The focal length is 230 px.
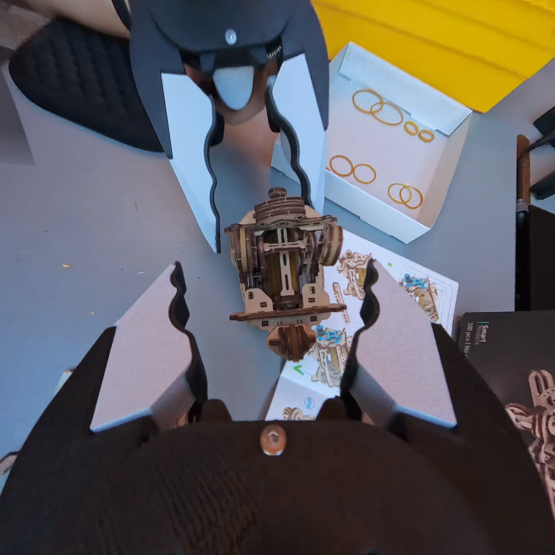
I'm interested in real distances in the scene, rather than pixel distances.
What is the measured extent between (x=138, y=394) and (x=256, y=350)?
0.138 m

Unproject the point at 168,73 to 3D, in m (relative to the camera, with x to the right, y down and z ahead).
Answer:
(-0.058, -0.109, 0.125)

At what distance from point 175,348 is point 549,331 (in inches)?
9.62

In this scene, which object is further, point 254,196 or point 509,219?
point 509,219

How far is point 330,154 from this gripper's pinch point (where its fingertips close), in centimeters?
18.0

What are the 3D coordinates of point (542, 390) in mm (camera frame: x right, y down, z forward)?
(177, 76, 156)

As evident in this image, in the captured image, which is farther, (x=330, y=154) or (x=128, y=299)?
(x=330, y=154)

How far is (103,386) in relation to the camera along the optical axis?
0.064 metres

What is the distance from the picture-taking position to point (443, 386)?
64mm

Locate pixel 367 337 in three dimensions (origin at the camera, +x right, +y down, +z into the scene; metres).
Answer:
(0.031, 0.020, 0.079)

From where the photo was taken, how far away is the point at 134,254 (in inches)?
7.96

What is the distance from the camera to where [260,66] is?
0.432ft

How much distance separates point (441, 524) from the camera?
39 mm

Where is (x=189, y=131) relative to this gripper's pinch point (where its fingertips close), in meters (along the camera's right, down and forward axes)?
(-0.049, -0.071, -0.019)

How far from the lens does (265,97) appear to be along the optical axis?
0.462 feet

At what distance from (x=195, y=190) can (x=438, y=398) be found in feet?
0.500

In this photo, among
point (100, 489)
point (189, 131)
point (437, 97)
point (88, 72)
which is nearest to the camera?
point (100, 489)

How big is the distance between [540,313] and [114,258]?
0.340 m

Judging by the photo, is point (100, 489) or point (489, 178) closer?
point (100, 489)

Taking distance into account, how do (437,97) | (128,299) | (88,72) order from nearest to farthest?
1. (128,299)
2. (88,72)
3. (437,97)

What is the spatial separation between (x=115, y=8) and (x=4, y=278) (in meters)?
0.258

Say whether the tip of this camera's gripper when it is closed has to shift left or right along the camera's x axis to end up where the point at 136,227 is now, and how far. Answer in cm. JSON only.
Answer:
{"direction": "left", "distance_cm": 12.5}

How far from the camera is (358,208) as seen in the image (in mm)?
237

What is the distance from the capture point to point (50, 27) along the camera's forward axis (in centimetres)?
23.2

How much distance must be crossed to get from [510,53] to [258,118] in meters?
0.289

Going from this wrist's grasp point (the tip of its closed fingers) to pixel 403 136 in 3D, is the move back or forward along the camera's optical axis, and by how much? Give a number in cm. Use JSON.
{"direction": "forward", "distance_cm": 13.8}

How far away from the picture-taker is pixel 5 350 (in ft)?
0.554
